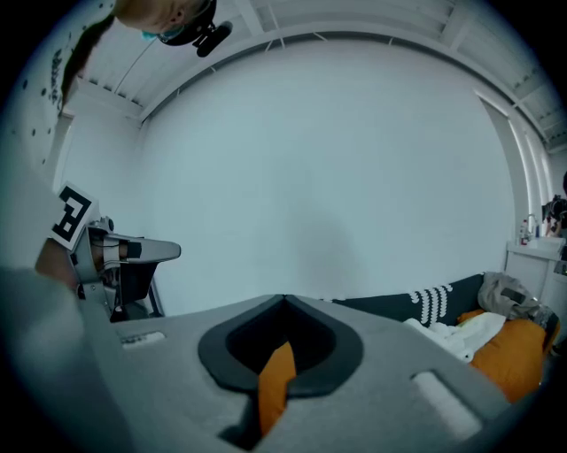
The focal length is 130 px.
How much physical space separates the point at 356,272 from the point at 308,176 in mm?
522

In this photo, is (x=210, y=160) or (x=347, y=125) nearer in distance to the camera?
(x=347, y=125)

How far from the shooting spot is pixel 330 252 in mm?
607

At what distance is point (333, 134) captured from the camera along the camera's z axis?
1.930ft

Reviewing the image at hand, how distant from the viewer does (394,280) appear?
52.2cm

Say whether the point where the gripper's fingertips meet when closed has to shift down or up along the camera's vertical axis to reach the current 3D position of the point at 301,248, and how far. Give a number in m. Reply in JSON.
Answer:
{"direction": "down", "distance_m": 0.050}

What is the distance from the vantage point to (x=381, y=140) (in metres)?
0.525

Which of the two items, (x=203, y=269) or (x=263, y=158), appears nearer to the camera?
(x=263, y=158)

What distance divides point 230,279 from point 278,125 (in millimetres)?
956

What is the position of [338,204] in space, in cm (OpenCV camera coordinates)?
(24.9, -10.5, 59.4)

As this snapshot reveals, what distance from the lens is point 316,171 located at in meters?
0.616

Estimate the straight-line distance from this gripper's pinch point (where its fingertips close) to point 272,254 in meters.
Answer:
0.580

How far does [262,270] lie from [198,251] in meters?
0.486

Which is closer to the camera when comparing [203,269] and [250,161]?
[250,161]

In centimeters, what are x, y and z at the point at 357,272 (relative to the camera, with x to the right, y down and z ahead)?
(34.3, 21.9, 57.3)

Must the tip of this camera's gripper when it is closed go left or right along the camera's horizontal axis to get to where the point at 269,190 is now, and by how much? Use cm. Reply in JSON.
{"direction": "left", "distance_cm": 7.5}

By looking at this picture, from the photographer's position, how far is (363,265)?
0.566 metres

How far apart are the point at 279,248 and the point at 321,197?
1.056 ft

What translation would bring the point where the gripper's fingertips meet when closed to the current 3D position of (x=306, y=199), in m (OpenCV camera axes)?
(0.106, -0.187, 0.526)

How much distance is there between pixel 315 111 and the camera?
1.985ft

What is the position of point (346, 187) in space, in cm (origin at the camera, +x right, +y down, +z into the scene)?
(28.9, -18.9, 58.3)

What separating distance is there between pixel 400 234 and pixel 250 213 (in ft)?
2.512

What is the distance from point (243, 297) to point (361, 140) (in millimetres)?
1090

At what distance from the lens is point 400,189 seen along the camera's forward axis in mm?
514

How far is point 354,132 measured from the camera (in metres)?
0.560
